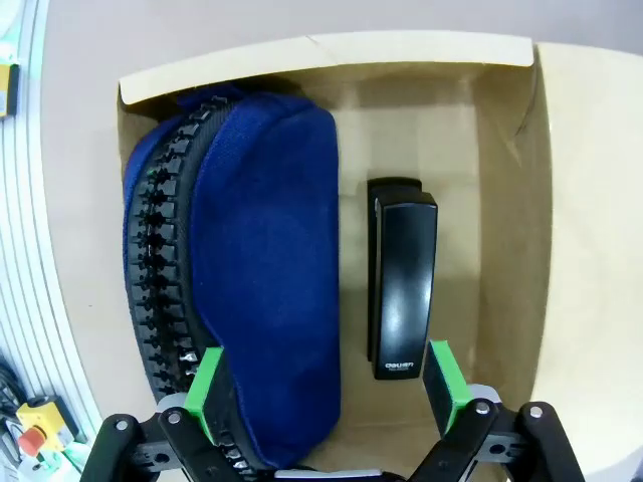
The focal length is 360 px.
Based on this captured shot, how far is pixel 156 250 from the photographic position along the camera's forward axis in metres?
0.127

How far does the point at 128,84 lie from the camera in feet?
0.417

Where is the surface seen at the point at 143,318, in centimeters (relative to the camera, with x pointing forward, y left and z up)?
(12.9, 7.0, -2.7)

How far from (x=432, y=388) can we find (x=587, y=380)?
99 millimetres

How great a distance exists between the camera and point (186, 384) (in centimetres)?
13.5

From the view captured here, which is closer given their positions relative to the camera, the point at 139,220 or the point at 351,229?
the point at 139,220

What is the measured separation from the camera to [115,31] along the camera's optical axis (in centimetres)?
20.0

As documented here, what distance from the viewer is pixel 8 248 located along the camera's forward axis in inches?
15.25

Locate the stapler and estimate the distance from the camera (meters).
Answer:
(404,286), 0.184 meters

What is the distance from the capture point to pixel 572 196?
0.128m

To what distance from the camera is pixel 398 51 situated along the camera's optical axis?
12.2 cm

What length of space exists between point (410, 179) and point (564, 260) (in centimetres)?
10.5

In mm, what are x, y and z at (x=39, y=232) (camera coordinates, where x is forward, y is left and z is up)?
(380, 374, 22)

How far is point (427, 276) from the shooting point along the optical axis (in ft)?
0.596

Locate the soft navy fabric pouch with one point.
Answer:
(266, 272)

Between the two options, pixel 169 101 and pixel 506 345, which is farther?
pixel 506 345

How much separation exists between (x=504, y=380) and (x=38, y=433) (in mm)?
601

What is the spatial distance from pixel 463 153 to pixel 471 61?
0.300 ft

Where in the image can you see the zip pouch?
[272, 291]

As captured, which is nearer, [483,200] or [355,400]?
[483,200]
